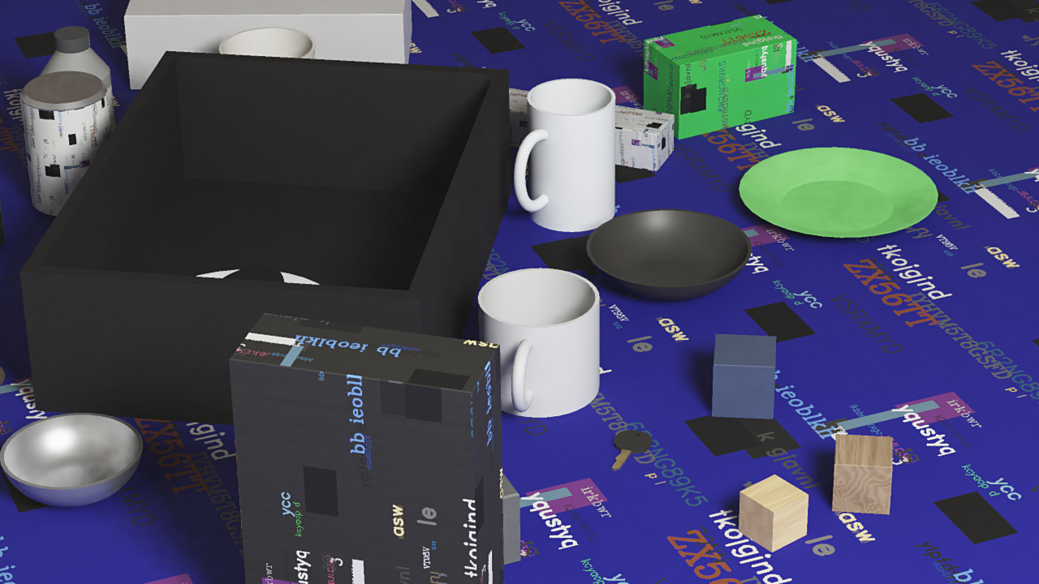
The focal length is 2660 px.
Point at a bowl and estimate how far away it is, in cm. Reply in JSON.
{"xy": [669, 253], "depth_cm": 221.1}
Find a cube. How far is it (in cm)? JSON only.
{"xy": [743, 376], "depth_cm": 197.8}
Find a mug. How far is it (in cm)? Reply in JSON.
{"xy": [544, 354], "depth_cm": 197.4}
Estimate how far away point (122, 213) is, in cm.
216.7
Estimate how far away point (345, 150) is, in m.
2.310
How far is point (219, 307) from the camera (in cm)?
194.6
